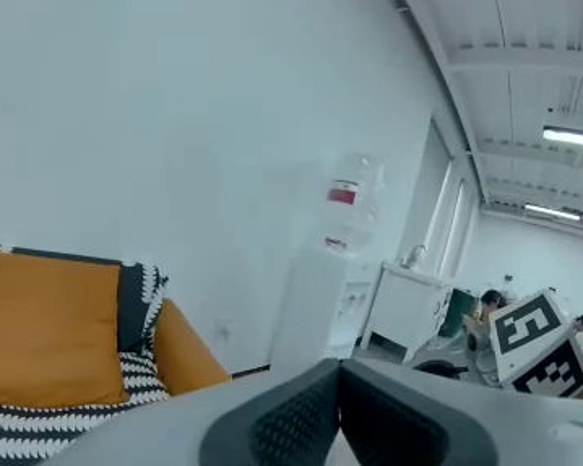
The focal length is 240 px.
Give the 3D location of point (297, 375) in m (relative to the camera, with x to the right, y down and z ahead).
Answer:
(0.001, 0.056, 0.087)

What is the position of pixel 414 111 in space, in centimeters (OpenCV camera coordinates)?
(98.2, -102.9, 173.8)

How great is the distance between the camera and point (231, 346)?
3.479 feet

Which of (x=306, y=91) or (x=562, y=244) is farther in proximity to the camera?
(x=562, y=244)

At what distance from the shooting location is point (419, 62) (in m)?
1.69

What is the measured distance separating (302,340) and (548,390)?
45.41 inches

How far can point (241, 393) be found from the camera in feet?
0.25

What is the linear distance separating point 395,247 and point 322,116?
1354 millimetres

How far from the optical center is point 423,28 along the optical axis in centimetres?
157.3

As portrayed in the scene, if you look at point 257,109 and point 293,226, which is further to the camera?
point 293,226

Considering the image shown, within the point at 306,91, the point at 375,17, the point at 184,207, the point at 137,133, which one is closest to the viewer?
the point at 137,133

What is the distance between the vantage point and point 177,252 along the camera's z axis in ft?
2.82

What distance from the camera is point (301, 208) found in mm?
1174

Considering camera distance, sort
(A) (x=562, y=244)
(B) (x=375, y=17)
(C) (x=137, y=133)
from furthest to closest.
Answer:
(A) (x=562, y=244) > (B) (x=375, y=17) > (C) (x=137, y=133)

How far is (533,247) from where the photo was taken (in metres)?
3.53

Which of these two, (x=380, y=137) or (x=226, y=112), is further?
(x=380, y=137)

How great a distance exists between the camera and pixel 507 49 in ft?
4.87

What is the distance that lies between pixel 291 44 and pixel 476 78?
2424 millimetres

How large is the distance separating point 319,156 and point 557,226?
568.4 centimetres

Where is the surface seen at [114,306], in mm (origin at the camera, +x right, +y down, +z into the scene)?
(-513, 201, 633)

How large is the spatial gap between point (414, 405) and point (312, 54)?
134.2 cm

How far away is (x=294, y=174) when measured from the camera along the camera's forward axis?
1115 millimetres

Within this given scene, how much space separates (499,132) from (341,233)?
11.469ft
